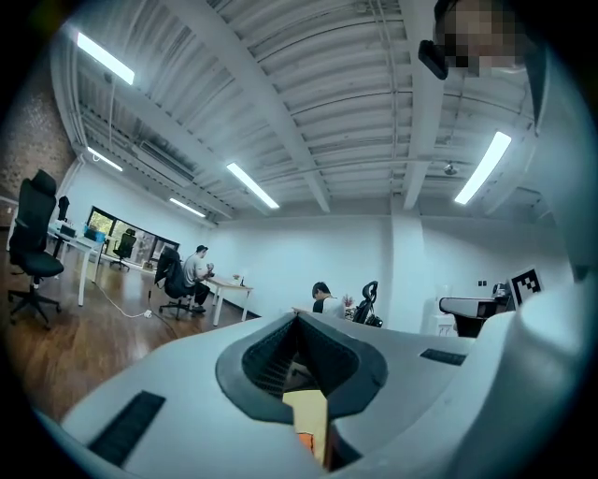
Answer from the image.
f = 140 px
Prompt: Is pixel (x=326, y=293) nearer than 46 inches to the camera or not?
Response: no

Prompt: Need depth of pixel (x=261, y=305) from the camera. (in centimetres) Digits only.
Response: 318.9

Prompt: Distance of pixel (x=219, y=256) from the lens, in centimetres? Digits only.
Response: 439.4

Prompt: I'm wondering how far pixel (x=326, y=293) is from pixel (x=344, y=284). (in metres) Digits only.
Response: 1.189

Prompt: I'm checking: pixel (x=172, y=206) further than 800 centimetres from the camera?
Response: no

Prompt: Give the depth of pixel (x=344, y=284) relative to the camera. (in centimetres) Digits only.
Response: 257.1

